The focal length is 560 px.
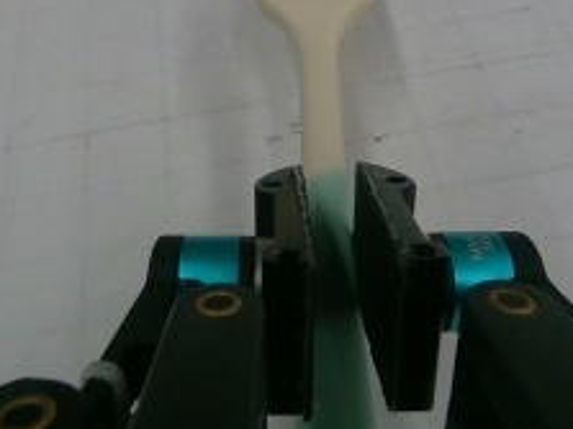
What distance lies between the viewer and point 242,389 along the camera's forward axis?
52 mm

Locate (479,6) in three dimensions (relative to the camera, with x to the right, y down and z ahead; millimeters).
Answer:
(61, -67, 177)

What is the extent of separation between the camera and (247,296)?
0.065 m

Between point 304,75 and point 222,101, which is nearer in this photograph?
point 304,75

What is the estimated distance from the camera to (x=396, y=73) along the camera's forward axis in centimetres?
16.6

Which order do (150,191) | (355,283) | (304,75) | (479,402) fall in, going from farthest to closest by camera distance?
1. (150,191)
2. (304,75)
3. (355,283)
4. (479,402)

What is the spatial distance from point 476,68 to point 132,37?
0.109m

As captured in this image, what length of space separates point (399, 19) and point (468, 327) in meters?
0.136

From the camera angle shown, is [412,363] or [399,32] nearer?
[412,363]

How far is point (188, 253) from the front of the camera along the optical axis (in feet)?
0.261

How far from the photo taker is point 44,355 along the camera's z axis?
13.1 centimetres

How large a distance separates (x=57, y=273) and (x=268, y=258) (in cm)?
9.1

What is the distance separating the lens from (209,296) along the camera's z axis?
0.066 metres

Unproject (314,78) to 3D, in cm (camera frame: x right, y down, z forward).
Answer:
(0.6, -2.8, 11.5)

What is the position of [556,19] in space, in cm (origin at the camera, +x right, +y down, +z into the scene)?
(8.4, -6.1, 17.3)

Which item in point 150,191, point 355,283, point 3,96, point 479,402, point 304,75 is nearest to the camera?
point 479,402

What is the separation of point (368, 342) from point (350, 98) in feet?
0.298

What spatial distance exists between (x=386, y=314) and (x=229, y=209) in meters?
0.077

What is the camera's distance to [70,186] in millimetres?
154

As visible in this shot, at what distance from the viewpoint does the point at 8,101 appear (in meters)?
0.171

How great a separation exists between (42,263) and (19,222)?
0.051 ft

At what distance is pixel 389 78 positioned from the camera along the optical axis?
16.5cm

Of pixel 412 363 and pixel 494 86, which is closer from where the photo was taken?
pixel 412 363
